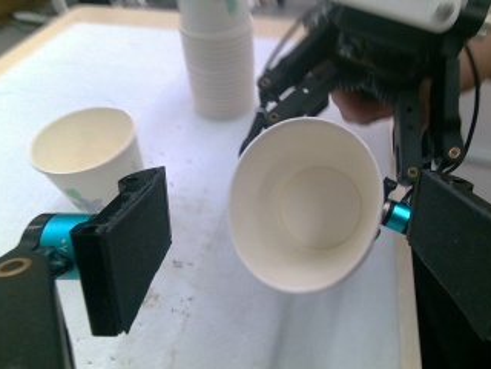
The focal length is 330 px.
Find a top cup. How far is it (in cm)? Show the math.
Position in the image: (207, 16)
Opposite edges: (180, 16), (249, 16)
Apparent size = 249 − 180 = 69 px
Real size ≈ 6.3 cm
Distance = focal length × real size ÷ apparent size = 330 × 6.3 ÷ 69 = 30.1 cm
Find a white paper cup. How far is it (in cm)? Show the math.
Position in the image: (83, 149)
Opposite edges: (57, 186), (125, 113)
Apparent size = √((125 − 57)² + (186 − 113)²) = 100 px
Real size ≈ 7.2 cm
Distance = focal length × real size ÷ apparent size = 330 × 7.2 ÷ 100 = 23.8 cm
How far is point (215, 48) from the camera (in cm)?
31.0
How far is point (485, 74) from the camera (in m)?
0.248
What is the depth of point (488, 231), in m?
0.069
